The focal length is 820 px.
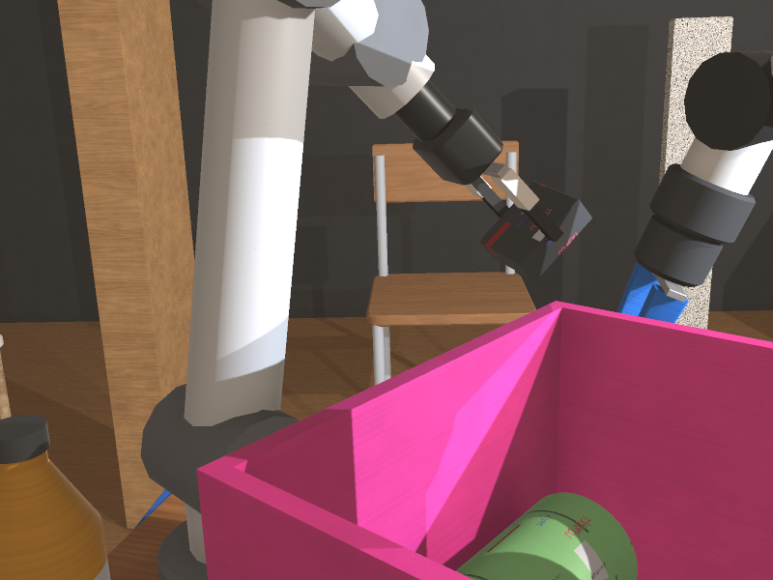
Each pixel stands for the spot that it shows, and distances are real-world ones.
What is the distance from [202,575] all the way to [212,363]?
6.06 inches

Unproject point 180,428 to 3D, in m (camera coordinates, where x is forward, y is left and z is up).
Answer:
(0.577, 0.146, -0.098)

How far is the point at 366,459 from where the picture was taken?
0.415 m

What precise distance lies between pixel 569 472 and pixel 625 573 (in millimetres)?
99

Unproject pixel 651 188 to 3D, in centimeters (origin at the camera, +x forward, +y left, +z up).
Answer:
(337.4, -109.3, 42.0)

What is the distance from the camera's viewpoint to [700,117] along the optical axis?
2.122 feet

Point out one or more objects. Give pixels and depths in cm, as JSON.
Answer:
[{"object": "box", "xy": [527, 238], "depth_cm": 79.1}]

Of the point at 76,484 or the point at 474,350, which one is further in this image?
the point at 76,484

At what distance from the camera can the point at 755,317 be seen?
3.414 meters

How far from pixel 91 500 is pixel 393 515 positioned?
6.305 feet

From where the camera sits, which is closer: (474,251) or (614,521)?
(614,521)

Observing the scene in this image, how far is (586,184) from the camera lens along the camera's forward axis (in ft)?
11.087

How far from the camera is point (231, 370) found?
0.557 metres

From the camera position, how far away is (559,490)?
1.913 ft

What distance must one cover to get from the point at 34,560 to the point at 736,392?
395 mm

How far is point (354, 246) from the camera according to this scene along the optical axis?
11.445ft

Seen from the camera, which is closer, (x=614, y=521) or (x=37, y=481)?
(x=37, y=481)

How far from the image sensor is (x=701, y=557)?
521 mm
